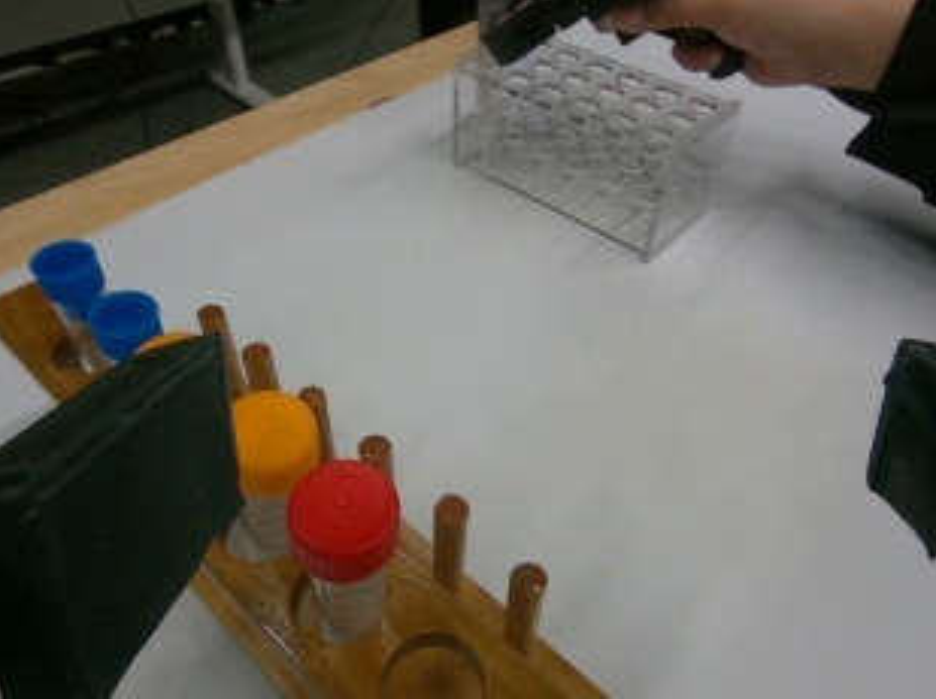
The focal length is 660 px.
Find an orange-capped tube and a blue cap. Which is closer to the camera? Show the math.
Orange-capped tube: at (274, 419), depth: about 14.1 cm
Blue cap: at (65, 267), depth: about 18.4 cm
Comparison: 14.1 < 18.4
Closer to the camera: orange-capped tube
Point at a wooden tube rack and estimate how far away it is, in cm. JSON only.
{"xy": [452, 649], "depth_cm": 15.1}
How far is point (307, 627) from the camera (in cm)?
14.9
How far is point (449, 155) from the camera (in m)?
0.460
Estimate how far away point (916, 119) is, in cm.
33.9
